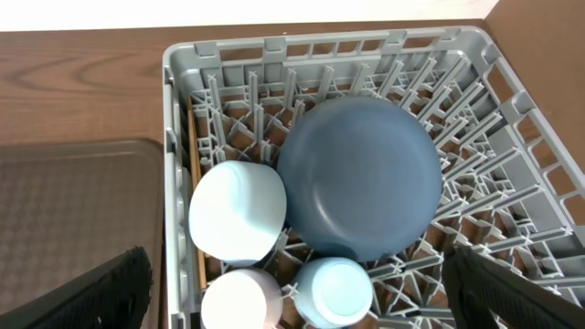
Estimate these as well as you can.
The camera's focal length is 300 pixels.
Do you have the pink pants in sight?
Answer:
no
